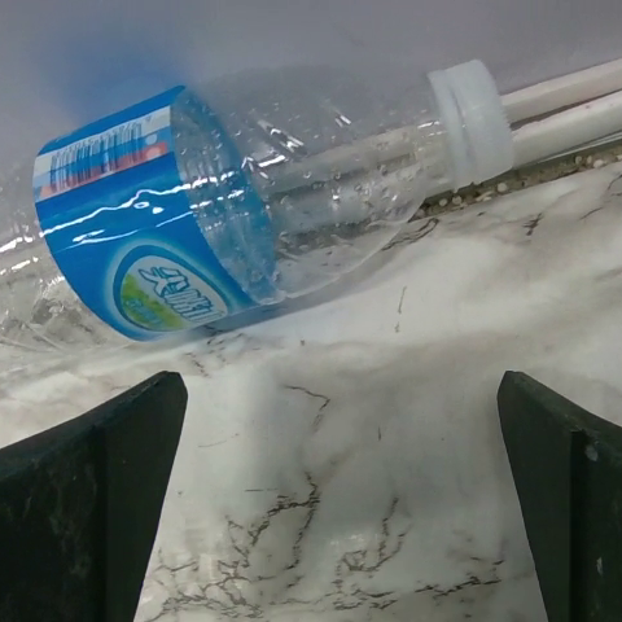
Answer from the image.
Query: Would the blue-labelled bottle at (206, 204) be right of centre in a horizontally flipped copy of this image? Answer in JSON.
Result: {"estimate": "yes"}
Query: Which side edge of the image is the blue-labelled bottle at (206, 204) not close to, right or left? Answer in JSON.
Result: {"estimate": "right"}
